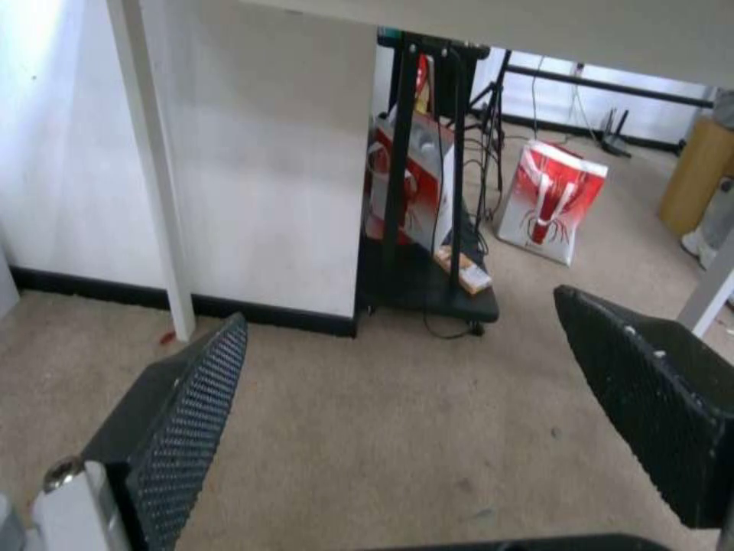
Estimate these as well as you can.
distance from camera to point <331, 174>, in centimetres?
82.5 centimetres.
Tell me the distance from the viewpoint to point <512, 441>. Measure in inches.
33.7 inches.
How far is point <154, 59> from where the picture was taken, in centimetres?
72.7 centimetres.
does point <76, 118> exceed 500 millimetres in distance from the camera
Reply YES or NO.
YES.
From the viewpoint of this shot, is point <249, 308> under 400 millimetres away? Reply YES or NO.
NO.
